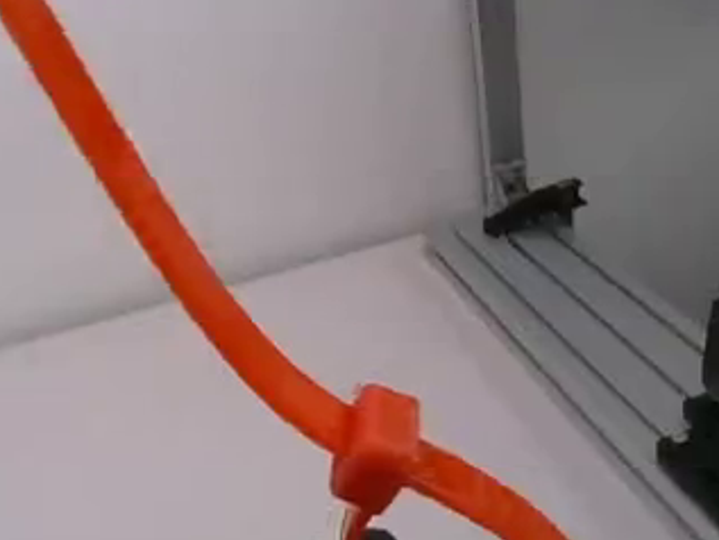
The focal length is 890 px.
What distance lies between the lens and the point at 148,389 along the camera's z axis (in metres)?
0.791

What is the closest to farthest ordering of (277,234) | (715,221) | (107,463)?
(107,463), (277,234), (715,221)

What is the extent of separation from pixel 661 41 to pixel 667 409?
490 millimetres

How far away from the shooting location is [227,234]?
3.039 ft

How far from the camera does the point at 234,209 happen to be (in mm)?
918

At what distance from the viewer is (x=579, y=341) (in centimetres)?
70.5

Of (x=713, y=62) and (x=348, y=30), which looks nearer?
(x=348, y=30)

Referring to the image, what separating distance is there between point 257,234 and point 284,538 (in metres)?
0.402

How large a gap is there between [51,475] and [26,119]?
33.5 cm

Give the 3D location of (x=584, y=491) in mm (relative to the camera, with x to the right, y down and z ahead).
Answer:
(151, 149, 602)

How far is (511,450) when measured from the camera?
64.8 cm

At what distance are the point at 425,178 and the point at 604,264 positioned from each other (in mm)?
241

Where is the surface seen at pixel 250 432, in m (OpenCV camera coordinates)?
(-0.088, 0.130, 0.713)

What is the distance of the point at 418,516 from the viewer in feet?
1.974

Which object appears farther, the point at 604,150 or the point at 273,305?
the point at 604,150

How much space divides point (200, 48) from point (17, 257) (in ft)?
0.908

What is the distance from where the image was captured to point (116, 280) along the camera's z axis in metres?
0.914

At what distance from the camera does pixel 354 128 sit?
36.05 inches

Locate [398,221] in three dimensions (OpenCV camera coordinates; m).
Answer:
(0.042, -0.054, 0.971)

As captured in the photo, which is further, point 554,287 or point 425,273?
point 425,273

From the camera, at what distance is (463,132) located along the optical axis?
951 mm

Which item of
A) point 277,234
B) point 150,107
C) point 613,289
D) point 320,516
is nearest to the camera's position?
point 320,516

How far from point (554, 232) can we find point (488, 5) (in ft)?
0.761
